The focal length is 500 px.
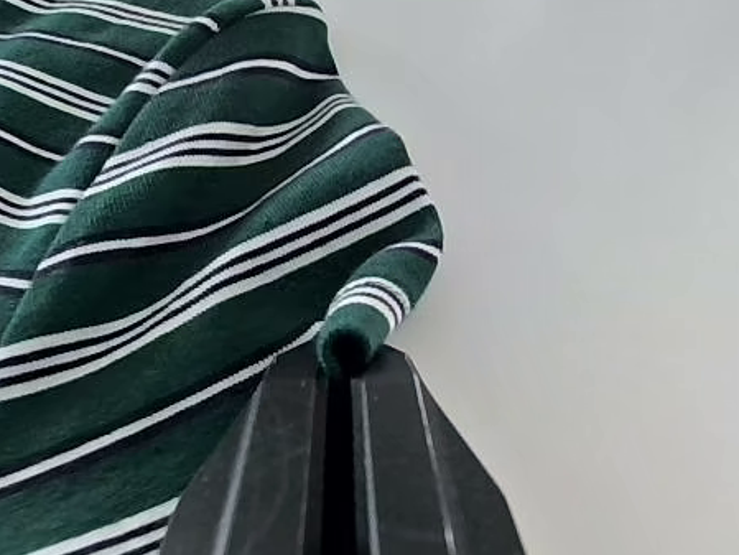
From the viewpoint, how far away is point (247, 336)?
92 mm

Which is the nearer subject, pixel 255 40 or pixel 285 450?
pixel 285 450

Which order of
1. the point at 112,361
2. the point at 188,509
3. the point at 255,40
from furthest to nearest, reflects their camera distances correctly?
the point at 255,40
the point at 112,361
the point at 188,509

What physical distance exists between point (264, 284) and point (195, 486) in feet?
0.137

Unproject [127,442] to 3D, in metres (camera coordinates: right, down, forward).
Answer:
(-0.041, 0.028, 0.082)

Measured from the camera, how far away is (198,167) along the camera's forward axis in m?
0.107

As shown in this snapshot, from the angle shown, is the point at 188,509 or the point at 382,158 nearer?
the point at 188,509

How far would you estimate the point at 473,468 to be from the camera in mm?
63

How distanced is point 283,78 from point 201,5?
0.054 metres

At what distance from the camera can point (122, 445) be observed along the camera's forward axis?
0.081 metres

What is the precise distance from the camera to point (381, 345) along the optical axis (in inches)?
3.68

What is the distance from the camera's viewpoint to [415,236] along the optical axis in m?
0.107

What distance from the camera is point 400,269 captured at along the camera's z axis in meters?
0.101

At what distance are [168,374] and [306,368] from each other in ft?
0.083

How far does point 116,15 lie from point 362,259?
0.114m

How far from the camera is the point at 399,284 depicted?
0.326 ft

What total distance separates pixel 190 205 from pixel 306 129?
3.4 cm

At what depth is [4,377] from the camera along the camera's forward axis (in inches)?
3.29

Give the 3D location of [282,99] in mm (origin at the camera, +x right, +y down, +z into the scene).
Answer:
(-21, -42, 123)

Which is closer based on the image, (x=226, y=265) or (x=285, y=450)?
(x=285, y=450)

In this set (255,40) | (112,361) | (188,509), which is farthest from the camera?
(255,40)

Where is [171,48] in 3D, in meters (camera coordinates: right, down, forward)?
(-0.046, -0.053, 0.119)

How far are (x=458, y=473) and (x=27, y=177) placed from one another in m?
0.115
